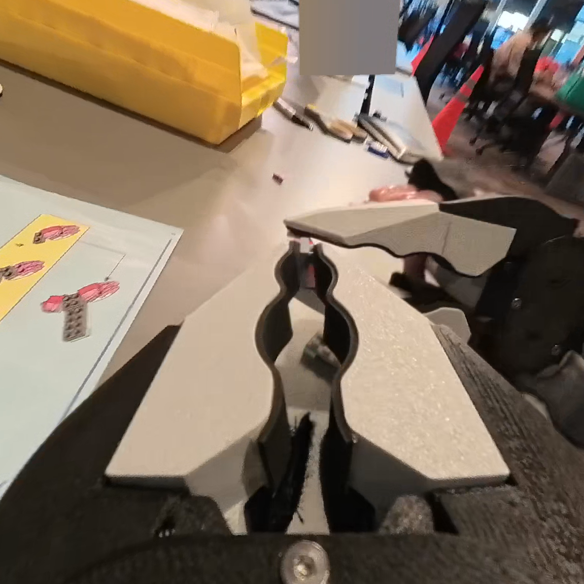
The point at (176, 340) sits 92 mm from the camera.
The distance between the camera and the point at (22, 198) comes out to 274 mm.
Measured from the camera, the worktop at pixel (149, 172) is 351 mm away.
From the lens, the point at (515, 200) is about 172 mm away.
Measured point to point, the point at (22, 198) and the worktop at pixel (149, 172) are 103 mm apart.
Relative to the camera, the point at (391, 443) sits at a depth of 69 mm.
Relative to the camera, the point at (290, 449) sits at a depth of 185 mm.
